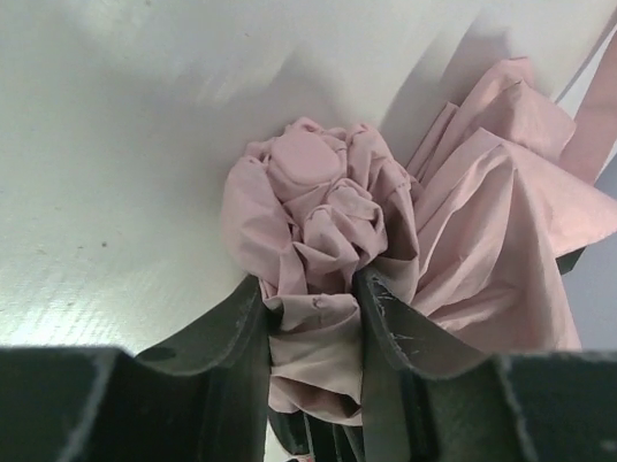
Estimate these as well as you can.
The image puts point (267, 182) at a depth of 12.8 cm.
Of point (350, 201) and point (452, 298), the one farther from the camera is point (452, 298).
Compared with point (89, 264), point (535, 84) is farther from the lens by 13.7 cm.
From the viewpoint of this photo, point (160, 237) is 12.6 cm away.
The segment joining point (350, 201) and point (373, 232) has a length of 1.2 cm.
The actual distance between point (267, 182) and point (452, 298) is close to 10.8 cm.
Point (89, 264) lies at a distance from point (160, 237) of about 1.9 cm.
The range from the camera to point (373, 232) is 13.5 cm.
